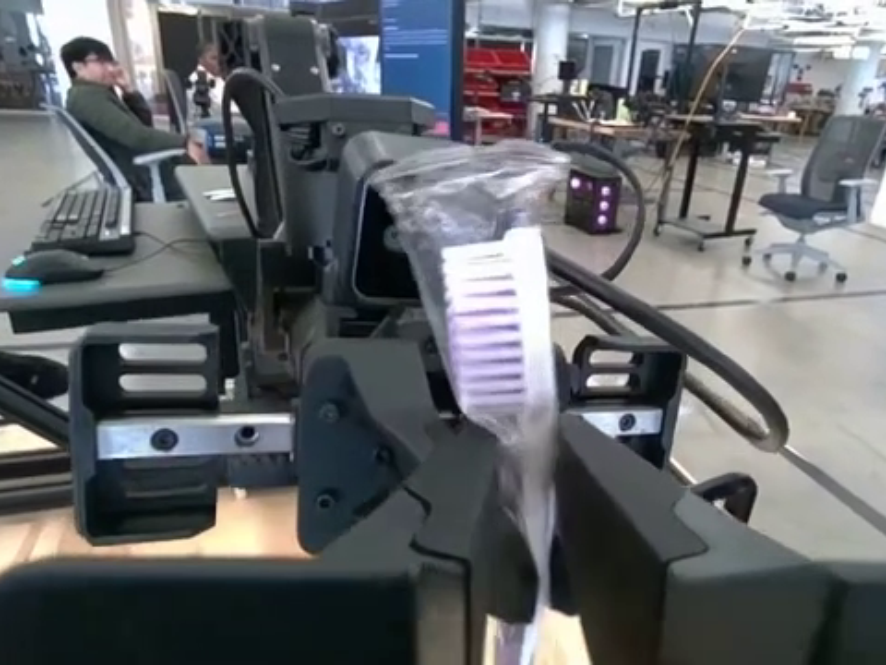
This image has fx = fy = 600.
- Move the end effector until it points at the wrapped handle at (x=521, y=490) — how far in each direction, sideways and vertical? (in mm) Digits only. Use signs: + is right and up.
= [-1, -5]
